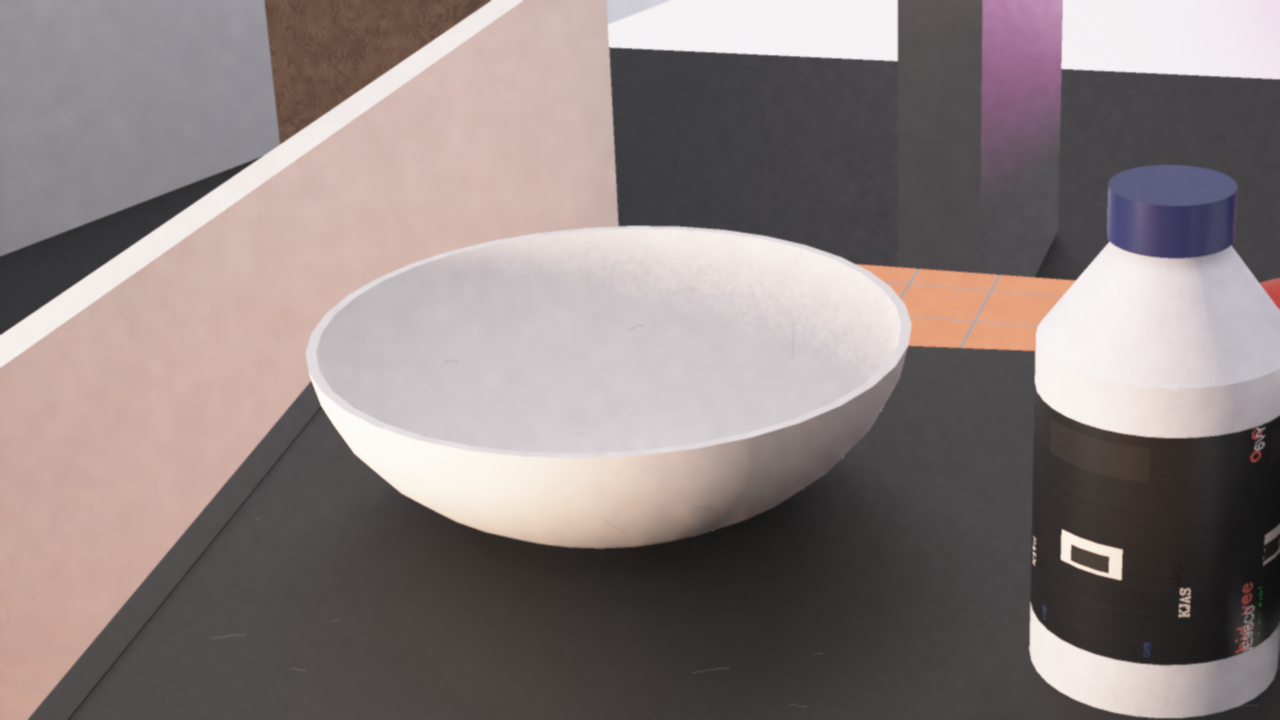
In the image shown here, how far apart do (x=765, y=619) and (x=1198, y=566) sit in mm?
124

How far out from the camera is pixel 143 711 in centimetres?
62.0

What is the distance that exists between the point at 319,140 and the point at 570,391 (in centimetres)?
54.7

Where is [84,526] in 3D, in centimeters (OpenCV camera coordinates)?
(-25.1, 7.5, 108.8)

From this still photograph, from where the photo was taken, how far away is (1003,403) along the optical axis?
771 millimetres

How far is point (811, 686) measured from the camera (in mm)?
616

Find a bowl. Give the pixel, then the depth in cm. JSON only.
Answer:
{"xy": [610, 379], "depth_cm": 77.7}

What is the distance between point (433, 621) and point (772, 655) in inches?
3.72

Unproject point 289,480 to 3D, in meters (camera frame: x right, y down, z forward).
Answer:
(-0.108, 0.037, 0.743)

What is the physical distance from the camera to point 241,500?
2.395 ft

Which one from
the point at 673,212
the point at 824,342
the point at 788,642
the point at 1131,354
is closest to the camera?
the point at 1131,354

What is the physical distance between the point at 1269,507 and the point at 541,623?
7.70 inches

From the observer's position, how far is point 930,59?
134.24 inches

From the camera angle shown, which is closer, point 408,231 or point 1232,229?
point 1232,229

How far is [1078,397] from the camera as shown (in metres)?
0.57

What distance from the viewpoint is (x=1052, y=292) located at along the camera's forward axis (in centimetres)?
162.8

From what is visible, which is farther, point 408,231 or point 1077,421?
point 408,231

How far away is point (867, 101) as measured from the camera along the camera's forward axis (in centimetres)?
495.0
